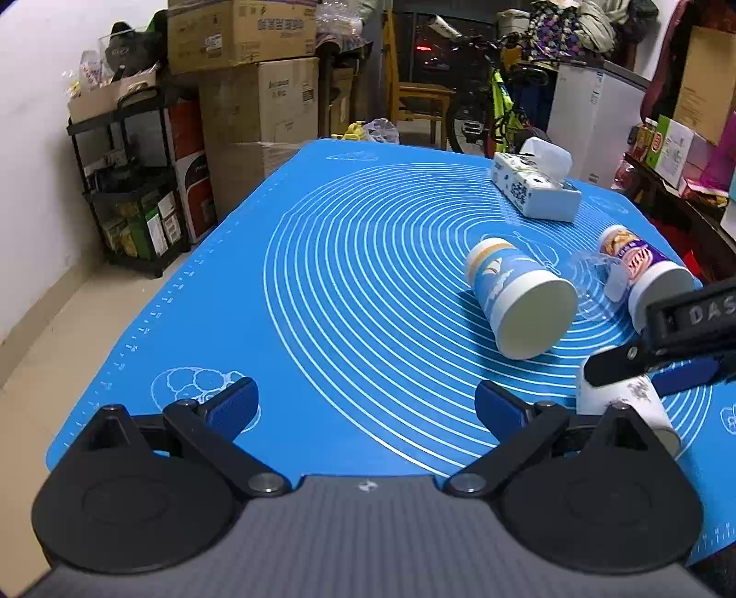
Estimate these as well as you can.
1. Depth of the blue-and-white cup at column 520, row 299 from the viewer? Reply in plain English.
19.8 cm or so.
2. whats closer to the camera the spot at column 291, row 254 or the spot at column 531, row 312
Reply in plain English.
It's the spot at column 531, row 312.
3. How far does the purple cup at column 644, row 272 sit from the white tissue box at column 534, row 189? Reply in plain English.
They're about 19.4 cm apart.
